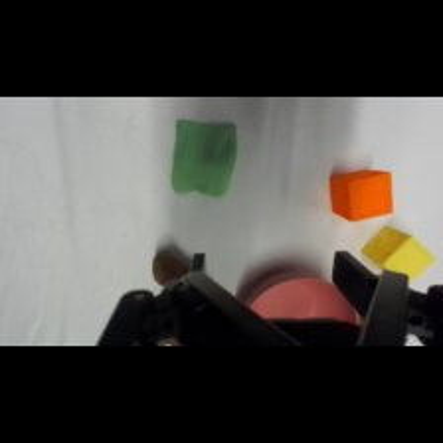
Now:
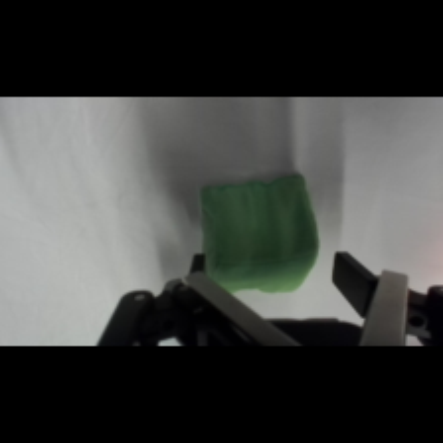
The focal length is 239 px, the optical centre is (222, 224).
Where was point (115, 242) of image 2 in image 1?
[120, 147]
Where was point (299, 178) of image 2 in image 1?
[233, 126]
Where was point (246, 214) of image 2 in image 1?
[199, 137]
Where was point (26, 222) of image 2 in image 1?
[67, 124]
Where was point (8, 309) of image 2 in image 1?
[40, 181]
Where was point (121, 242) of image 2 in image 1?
[123, 148]
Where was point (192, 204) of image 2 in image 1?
[170, 132]
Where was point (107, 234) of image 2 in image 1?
[116, 141]
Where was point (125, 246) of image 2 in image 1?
[125, 151]
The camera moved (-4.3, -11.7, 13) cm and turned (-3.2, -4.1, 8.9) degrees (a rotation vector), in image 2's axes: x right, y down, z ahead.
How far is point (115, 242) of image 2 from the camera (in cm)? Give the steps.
Same point in image 1: (120, 147)
Lens distortion: small
Without the rotation = (120, 147) rotated by (3.2, 4.1, -8.9) degrees = (127, 150)
Shift in y = 150 - 242 = -92 px
Pixels from centre = 150 - 224 = -74 px
Depth = (focal length * move down - pixels from centre * move ahead) / shift = (239 * (-11.7) - (-74) * 13) / (-92) = (-2796.3 - (-962)) / (-92) = -1834.3 / (-92) = 19.9 cm
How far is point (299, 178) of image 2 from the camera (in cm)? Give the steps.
Same point in image 1: (233, 126)
Lens distortion: small
Without the rotation = (233, 126) rotated by (3.2, 4.1, -8.9) degrees = (234, 108)
Shift in y = 108 - 178 = -70 px
Pixels from centre = 108 - 224 = -116 px
Depth = (focal length * move down - pixels from centre * move ahead) / shift = (239 * (-11.7) - (-116) * 13) / (-70) = (-2796.3 - (-1508)) / (-70) = -1288.3 / (-70) = 18.4 cm
